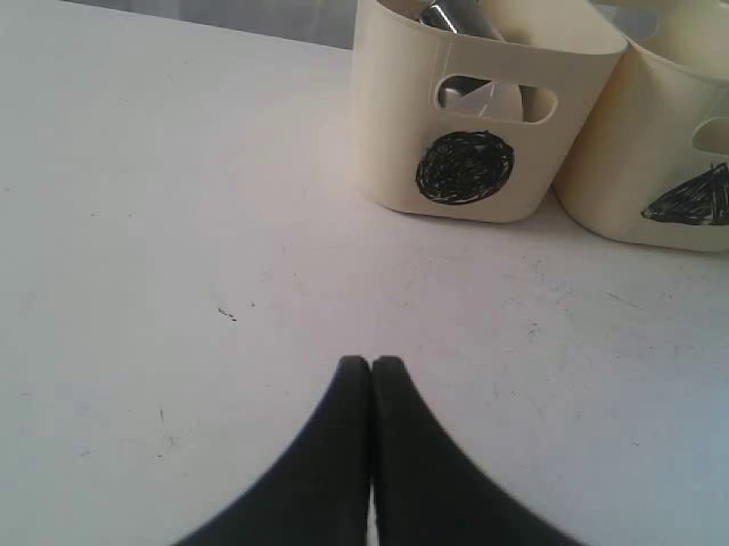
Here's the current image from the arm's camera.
- the depth at the triangle bin @ <672, 137>?
- 14.9 inches.
- Which would the camera see as farther away: the spot at pixel <142, 380> or the circle bin @ <478, 108>?
- The circle bin @ <478, 108>.
- Which sits further from the lens, the spot at pixel <242, 419> or the spot at pixel <253, 117>?
- The spot at pixel <253, 117>.
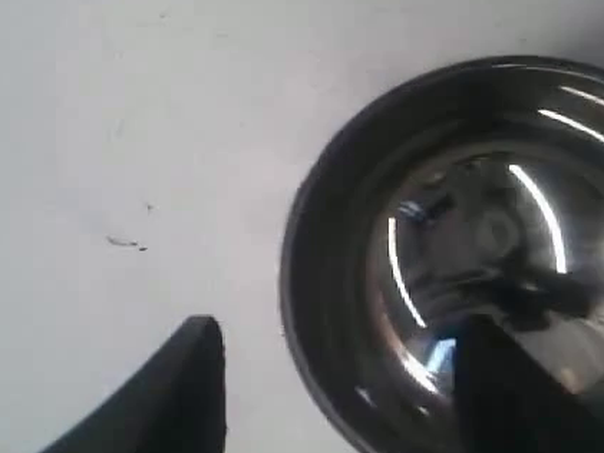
- the depth at the bowl @ <547, 198>?
- 7.2 inches.
- Which would the camera see as farther away: the spot at pixel <98, 116> or the spot at pixel <508, 340>?
- The spot at pixel <98, 116>.
- Which sits further from the lens, the spot at pixel <3, 198> or the spot at pixel <346, 426>?
- The spot at pixel <3, 198>.
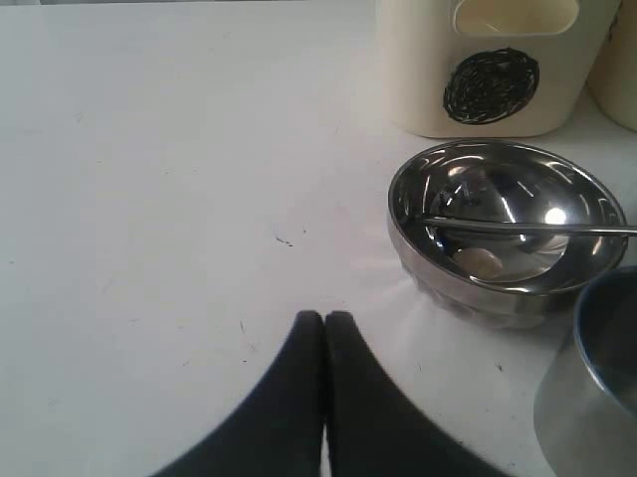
- the depth at the steel bowl @ <518, 263>?
- 10.2 inches.
- Which would the camera see as farther away: the spot at pixel <311, 201> or the spoon @ <528, 227>?
- The spot at pixel <311, 201>.
- Which sits further from the lens, the spot at pixel <148, 16> or the spot at pixel <158, 197>?
- The spot at pixel <148, 16>.
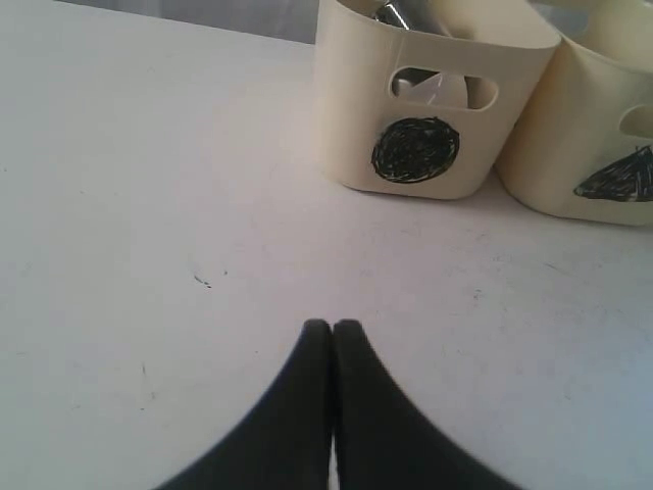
- the depth at the circle bin @ <352, 113>?
- 14.6 inches.
- Which would the camera see as farther away: the spot at pixel <177, 170> or the spot at pixel <161, 390>?
- The spot at pixel <177, 170>.
- Which sits further from the lens, the spot at pixel <174, 247> or the spot at pixel <118, 393>?
- The spot at pixel <174, 247>.
